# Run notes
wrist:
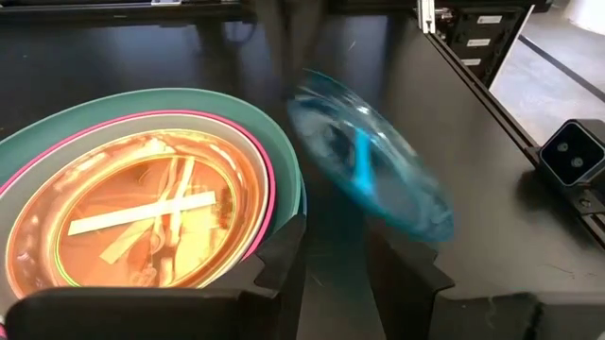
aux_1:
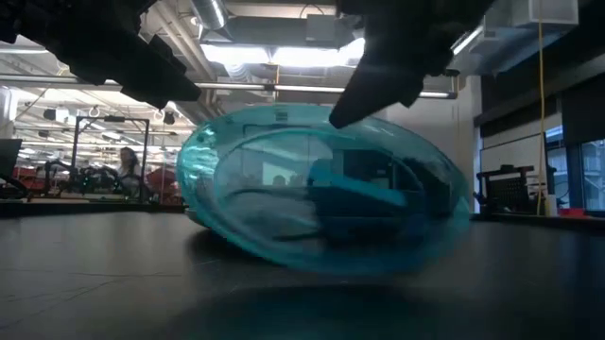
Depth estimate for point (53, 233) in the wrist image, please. 21.3 centimeters.
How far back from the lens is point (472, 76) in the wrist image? 40.4 centimeters.
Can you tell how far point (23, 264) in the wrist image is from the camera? 19.2 centimeters.
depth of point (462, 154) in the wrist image 30.3 centimeters.
